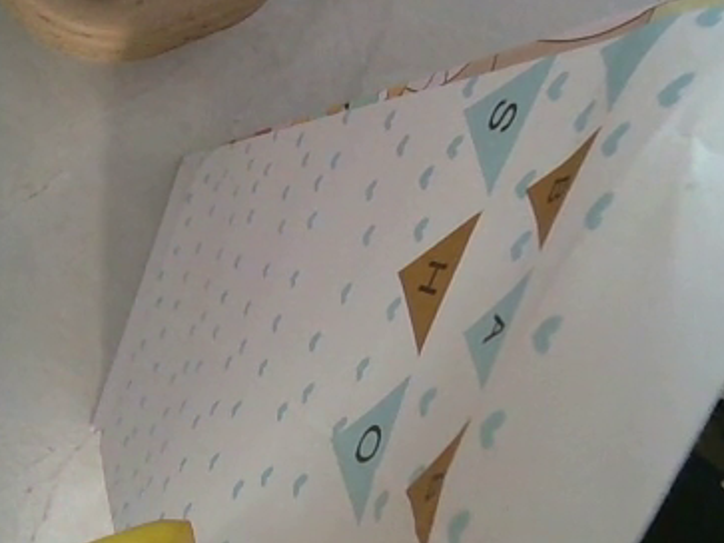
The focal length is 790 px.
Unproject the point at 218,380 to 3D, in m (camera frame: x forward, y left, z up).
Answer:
(0.172, 0.032, -0.024)

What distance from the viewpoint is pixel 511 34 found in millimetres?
357

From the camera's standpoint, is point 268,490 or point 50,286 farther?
point 50,286

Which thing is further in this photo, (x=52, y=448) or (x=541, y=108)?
(x=52, y=448)

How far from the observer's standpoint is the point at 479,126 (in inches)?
4.28

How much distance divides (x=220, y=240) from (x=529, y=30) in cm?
21.0

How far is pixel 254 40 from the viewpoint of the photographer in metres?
0.310

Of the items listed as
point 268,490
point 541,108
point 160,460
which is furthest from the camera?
point 160,460

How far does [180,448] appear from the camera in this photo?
17.9 centimetres

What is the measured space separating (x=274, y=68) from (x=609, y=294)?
269 mm

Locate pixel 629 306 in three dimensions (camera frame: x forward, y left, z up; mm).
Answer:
(63, -21, -3)

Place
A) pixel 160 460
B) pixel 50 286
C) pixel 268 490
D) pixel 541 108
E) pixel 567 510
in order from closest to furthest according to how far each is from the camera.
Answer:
1. pixel 567 510
2. pixel 541 108
3. pixel 268 490
4. pixel 160 460
5. pixel 50 286

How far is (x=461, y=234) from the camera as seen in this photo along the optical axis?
101 mm

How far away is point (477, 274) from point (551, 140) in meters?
0.017

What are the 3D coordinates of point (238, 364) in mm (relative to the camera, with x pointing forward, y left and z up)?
(165, 26, -20)

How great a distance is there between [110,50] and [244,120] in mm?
87

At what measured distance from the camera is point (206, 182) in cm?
25.7

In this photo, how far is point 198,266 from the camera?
9.03 inches

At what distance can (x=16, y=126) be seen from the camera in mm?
276

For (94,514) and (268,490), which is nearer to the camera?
(268,490)

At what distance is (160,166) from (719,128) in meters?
0.258

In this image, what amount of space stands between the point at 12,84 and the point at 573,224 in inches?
10.20

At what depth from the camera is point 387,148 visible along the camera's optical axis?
13.7 centimetres
